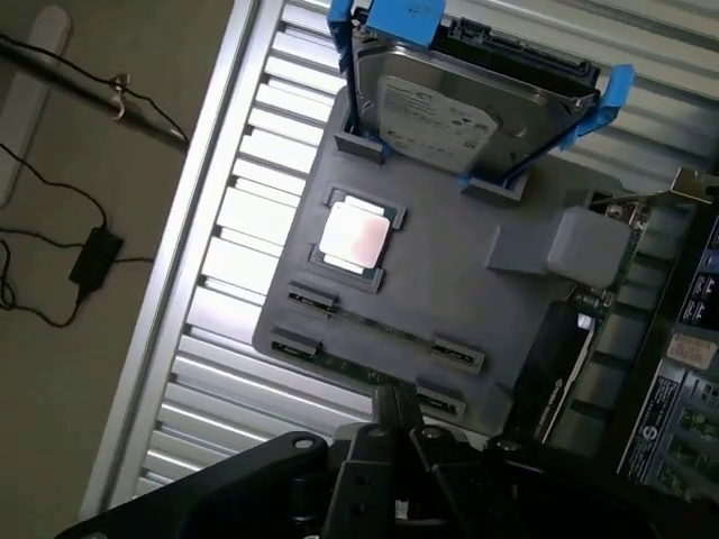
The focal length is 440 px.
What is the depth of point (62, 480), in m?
1.260
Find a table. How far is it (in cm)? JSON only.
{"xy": [226, 240], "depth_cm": 33.8}
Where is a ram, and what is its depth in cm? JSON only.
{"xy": [376, 326], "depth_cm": 32.3}
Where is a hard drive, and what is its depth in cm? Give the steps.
Location: (438, 107)
Edge pixels: (353, 60), (567, 132)
Apparent span = √((567 − 353)² + (132 − 60)²) = 226 px
Real span ≈ 10.0 cm
Distance from the camera = focal length × real span ÷ apparent span = 440 × 10.0 ÷ 226 = 19.5 cm
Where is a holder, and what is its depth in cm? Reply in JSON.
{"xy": [449, 304], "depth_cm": 32.2}
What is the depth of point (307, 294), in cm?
30.4
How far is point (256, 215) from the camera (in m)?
0.334
